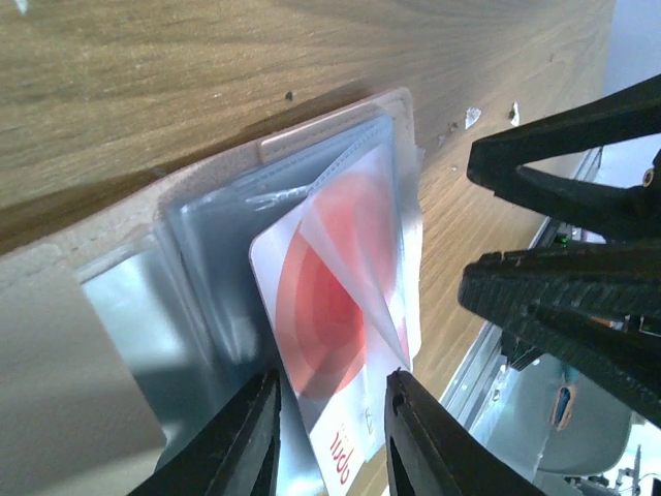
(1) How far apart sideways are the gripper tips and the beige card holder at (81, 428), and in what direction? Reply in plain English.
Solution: To line the gripper up with the beige card holder, it needs to move 1.7 in to the left.
